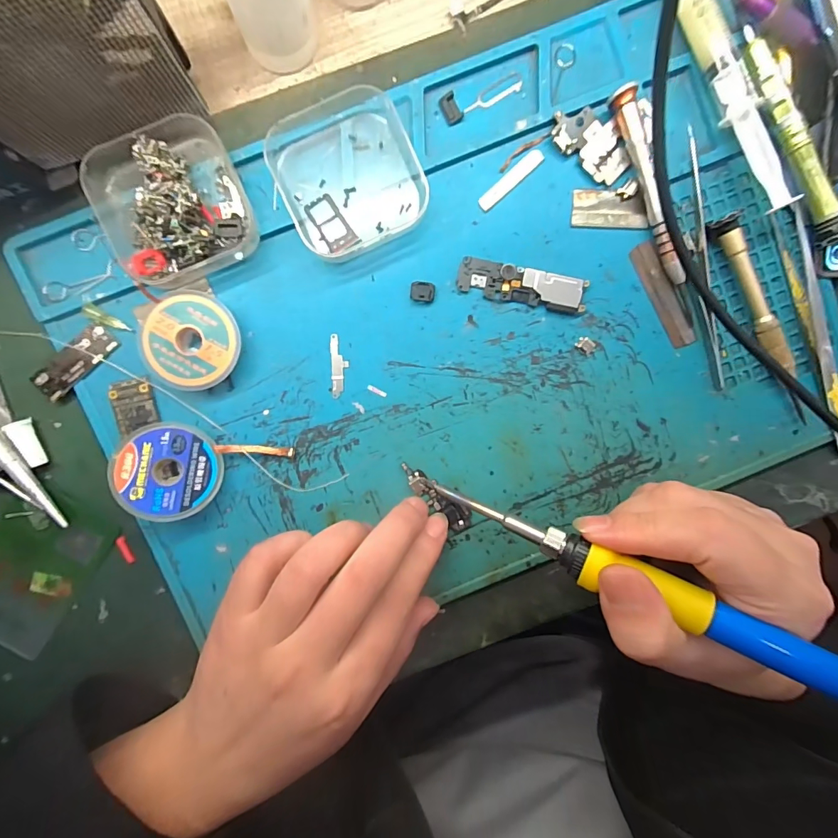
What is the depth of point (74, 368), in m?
0.201
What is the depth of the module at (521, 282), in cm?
21.2
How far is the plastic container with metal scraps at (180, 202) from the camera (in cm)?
19.1
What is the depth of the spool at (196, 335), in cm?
20.1
